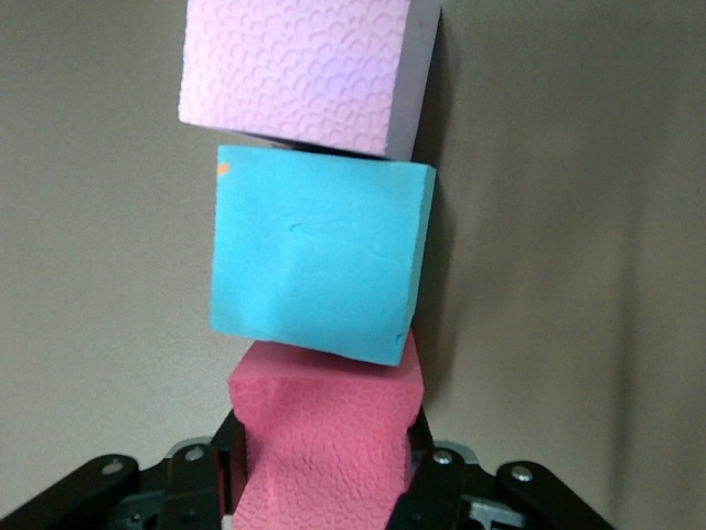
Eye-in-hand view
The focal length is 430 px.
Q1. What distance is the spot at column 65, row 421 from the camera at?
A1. 0.210 meters

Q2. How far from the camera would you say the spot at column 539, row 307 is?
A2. 0.181 meters

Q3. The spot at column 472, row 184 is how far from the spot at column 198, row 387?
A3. 0.154 meters

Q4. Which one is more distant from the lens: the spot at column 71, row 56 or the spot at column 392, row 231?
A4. the spot at column 71, row 56

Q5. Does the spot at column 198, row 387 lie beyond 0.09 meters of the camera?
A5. yes

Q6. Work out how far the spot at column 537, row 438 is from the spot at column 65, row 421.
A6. 0.228 meters

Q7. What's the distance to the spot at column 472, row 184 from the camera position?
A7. 0.172 meters

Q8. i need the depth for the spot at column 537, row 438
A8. 0.194 meters

